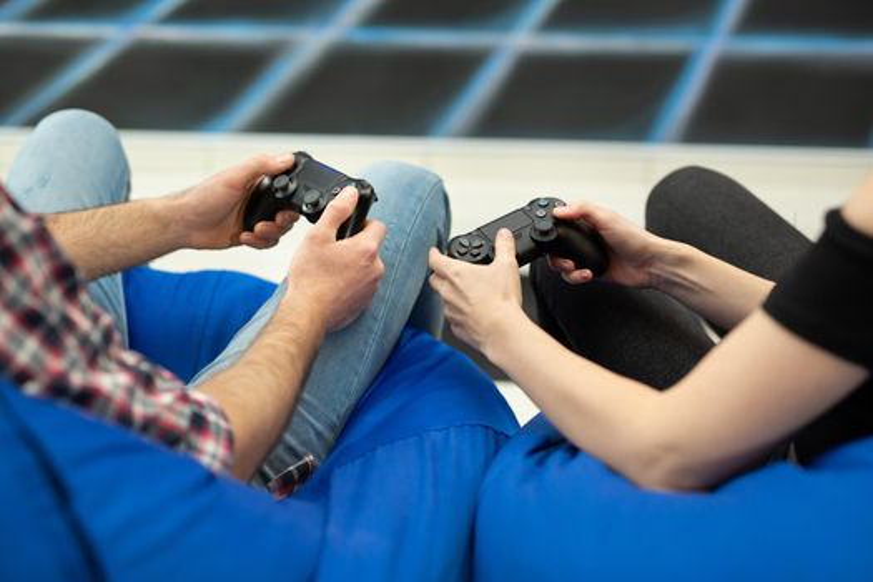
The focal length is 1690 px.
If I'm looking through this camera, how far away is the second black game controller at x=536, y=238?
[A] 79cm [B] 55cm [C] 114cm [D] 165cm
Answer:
[D]
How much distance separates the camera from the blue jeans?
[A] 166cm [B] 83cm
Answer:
[A]
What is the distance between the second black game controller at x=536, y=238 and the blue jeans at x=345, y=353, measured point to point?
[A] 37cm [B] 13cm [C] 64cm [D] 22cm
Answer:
[D]
